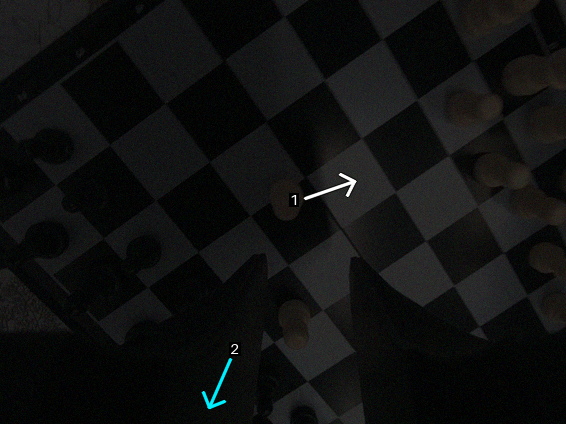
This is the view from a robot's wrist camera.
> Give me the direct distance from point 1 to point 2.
The distance of point 1 from point 2 is about 0.136 m.
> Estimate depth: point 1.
In camera coordinates, point 1 has a depth of 0.184 m.
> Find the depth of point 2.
Point 2 sits 0.067 m from the camera.
